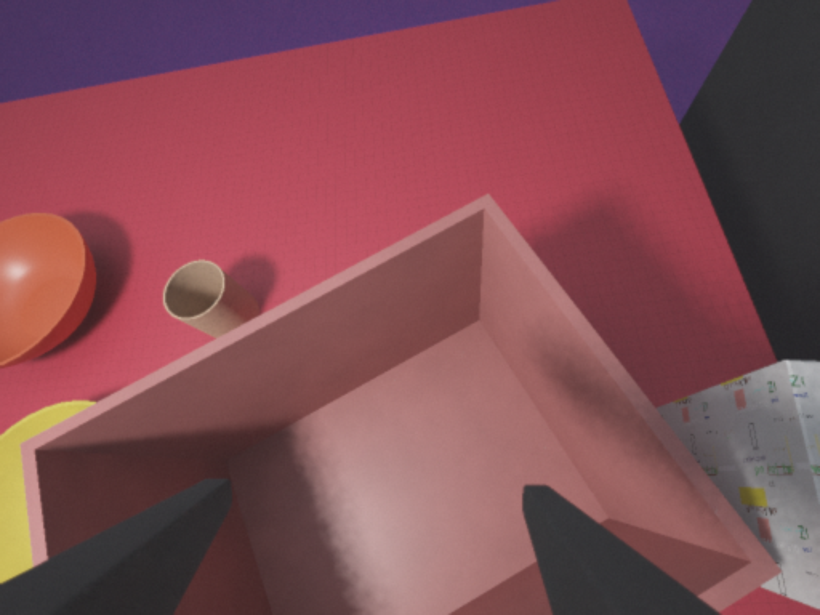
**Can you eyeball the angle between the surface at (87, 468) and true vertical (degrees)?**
0

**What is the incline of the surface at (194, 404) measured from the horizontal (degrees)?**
90

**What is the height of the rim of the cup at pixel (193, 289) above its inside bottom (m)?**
0.062

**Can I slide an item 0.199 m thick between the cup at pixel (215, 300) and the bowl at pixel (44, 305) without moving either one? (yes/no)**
No

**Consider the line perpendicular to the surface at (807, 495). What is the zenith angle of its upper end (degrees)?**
90

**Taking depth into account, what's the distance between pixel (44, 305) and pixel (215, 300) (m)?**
0.208

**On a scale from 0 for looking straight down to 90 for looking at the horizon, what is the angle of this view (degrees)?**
23

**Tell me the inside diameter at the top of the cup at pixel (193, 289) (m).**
0.055

